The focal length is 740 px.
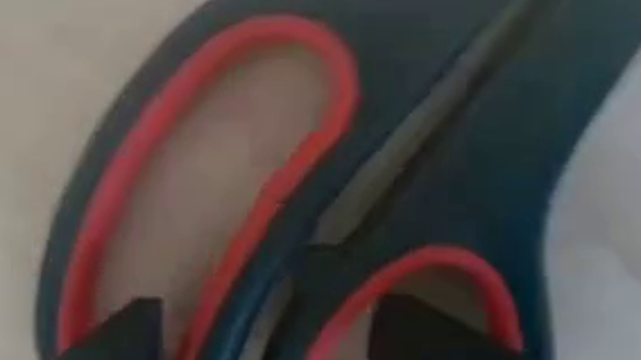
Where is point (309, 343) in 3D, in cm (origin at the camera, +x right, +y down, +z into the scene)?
(-0.2, 2.0, 8.9)

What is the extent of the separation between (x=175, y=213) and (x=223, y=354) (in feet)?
0.06

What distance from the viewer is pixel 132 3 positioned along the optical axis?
0.272 feet

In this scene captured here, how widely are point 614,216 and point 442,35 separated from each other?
29 millimetres

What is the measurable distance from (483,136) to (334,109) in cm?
1.7

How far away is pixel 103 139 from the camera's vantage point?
3.40 inches

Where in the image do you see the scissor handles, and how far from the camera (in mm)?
(236,193), 95 mm

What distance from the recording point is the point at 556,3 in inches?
3.39

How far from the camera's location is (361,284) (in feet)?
0.29

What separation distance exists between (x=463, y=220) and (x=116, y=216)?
0.139 feet

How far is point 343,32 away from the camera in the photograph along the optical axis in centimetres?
8.7

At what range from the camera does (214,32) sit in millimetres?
85

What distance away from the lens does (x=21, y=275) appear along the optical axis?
0.09 meters

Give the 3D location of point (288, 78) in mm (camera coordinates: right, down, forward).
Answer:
(-4, -13, 91)

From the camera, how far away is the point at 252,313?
0.09 meters
